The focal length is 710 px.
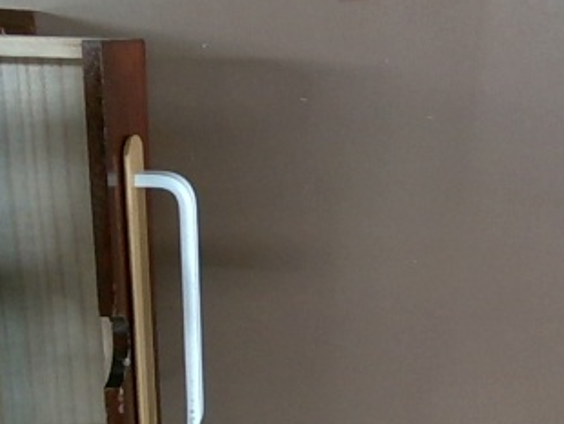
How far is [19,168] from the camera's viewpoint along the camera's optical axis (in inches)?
17.04

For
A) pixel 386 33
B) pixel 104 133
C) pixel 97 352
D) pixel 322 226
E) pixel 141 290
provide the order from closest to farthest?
pixel 104 133
pixel 141 290
pixel 97 352
pixel 386 33
pixel 322 226

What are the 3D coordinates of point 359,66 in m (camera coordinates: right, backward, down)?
(0.058, -0.520, -0.108)

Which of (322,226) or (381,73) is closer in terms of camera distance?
(381,73)

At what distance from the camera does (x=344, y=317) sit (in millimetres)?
575

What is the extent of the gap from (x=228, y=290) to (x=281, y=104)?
15.6cm

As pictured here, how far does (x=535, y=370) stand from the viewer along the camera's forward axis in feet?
1.869

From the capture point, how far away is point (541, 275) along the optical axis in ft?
1.795

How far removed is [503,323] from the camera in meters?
0.562

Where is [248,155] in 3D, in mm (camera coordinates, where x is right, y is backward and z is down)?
(-24, -547, -43)

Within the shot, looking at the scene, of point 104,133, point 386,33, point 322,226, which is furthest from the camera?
point 322,226

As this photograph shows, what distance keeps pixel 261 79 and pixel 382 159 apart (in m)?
0.109

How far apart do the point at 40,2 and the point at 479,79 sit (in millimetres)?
322

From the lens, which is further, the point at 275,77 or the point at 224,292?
the point at 224,292

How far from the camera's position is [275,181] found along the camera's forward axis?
21.69 inches

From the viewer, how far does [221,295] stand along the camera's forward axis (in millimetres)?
581

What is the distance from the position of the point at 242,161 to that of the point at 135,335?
0.596ft

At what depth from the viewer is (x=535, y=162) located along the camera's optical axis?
0.524 meters

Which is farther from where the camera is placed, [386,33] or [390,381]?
[390,381]

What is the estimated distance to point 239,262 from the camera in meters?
0.572

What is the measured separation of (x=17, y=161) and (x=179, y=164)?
0.144 metres

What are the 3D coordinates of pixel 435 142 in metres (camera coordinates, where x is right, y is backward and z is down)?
(0.117, -0.528, -0.053)

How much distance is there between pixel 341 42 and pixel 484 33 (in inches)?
4.17
